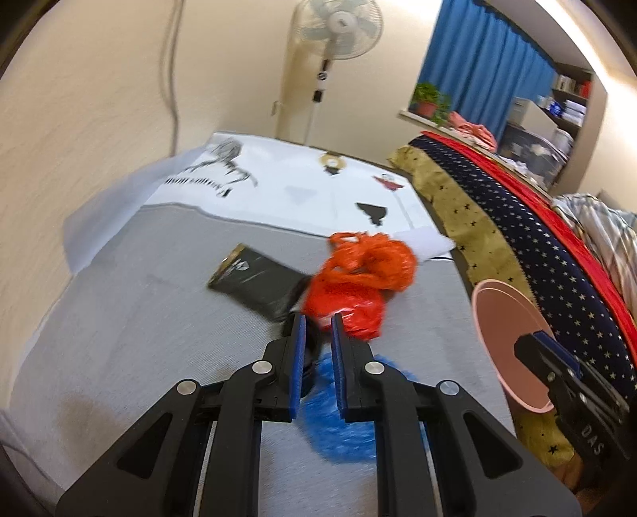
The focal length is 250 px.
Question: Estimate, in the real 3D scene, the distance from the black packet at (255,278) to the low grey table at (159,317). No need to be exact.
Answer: 4 inches or so.

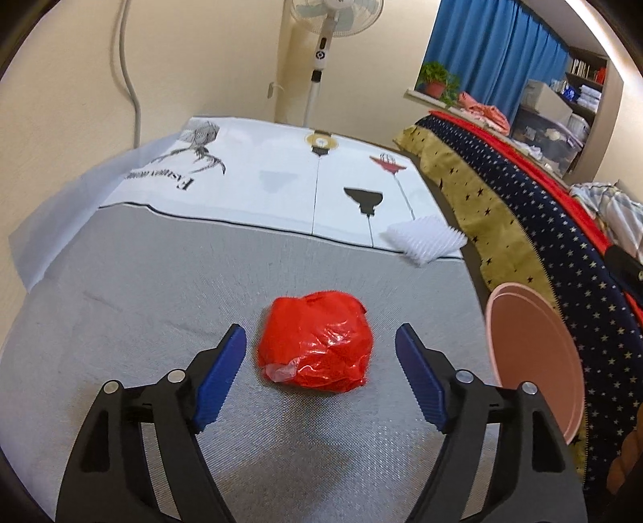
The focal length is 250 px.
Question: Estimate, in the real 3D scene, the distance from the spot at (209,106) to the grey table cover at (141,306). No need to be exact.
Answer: 22 inches or so.

